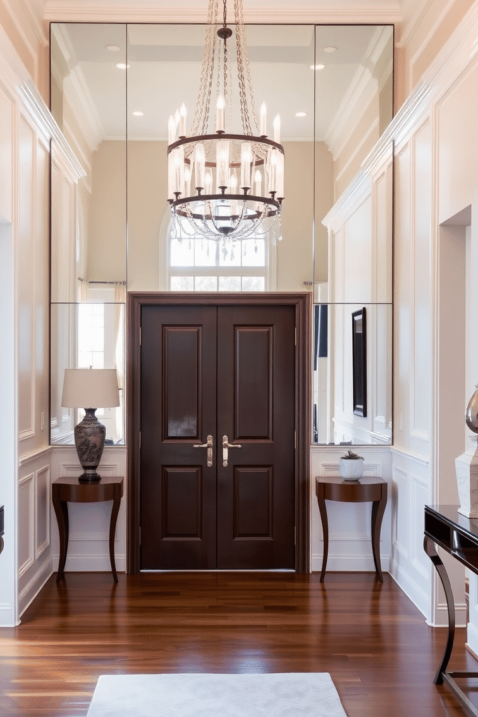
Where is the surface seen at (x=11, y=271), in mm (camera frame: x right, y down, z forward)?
(-1400, -533, 4518)

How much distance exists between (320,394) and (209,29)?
9.02 ft

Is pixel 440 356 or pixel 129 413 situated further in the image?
pixel 129 413

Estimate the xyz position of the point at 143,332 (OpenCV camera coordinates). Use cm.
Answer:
(-77, -21, 588)

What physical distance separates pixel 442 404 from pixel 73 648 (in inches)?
103

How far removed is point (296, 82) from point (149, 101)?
1.15 metres

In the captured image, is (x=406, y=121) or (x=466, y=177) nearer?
(x=466, y=177)

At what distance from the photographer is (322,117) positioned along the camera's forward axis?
5781 mm

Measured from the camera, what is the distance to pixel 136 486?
5.77 m

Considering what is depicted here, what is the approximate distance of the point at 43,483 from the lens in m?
5.43

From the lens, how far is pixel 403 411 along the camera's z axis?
17.8 feet

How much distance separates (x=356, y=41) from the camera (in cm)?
573

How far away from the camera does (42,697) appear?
343 cm

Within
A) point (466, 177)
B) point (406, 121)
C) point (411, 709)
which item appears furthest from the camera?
point (406, 121)

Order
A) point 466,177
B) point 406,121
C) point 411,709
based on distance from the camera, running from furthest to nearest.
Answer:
point 406,121 → point 466,177 → point 411,709

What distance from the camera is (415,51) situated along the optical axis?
5348mm

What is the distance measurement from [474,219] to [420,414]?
1486 millimetres

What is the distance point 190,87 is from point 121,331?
195cm

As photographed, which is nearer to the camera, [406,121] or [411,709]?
[411,709]

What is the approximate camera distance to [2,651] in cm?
403

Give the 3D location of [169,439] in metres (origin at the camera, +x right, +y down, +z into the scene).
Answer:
(-0.56, 0.65, 5.87)

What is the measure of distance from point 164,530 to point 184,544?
0.65 ft

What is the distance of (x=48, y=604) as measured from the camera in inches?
193
